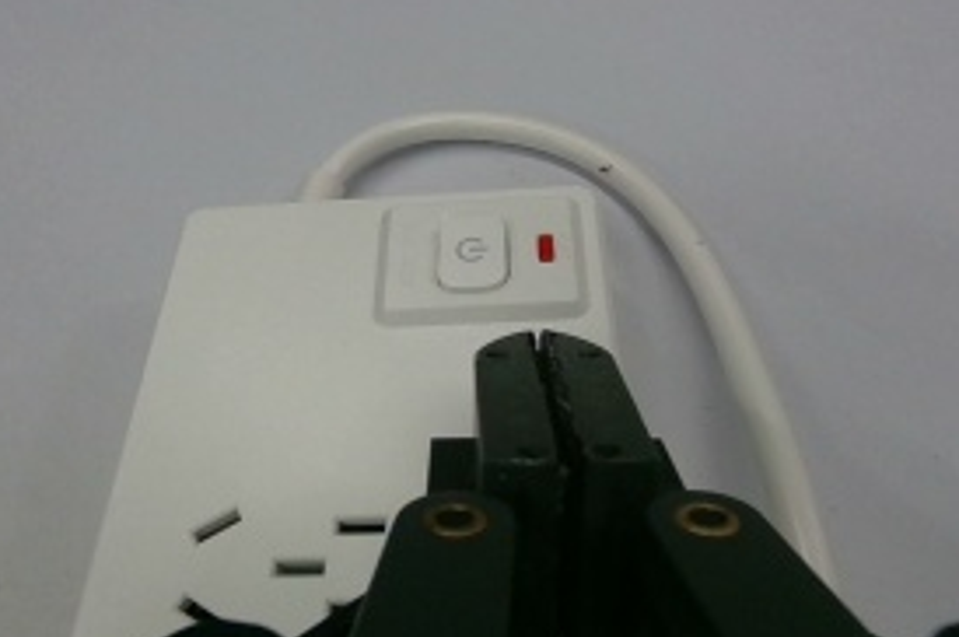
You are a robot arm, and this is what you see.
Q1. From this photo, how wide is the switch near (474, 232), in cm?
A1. Approximately 1.2 centimeters.

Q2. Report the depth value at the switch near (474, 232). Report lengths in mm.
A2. Approximately 145 millimeters.

